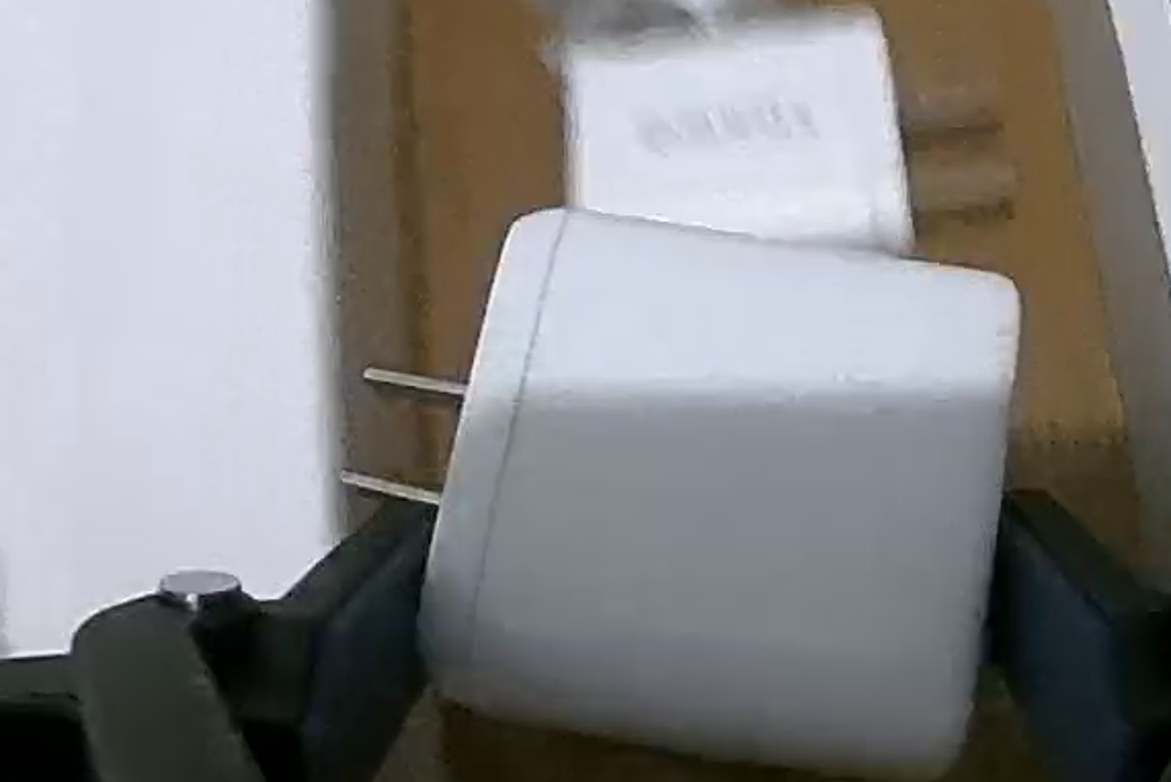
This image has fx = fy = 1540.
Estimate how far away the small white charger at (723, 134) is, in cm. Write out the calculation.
True size ≈ 4.3 cm
Edges: (566, 138), (898, 130)
Apparent size = √((898 − 566)² + (138 − 130)²) = 332 px
Depth = focal length × true size ÷ apparent size = 1540 × 4.3 ÷ 332 = 19.9 cm
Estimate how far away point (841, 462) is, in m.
0.131
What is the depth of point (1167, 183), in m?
0.173
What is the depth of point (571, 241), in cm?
14.3
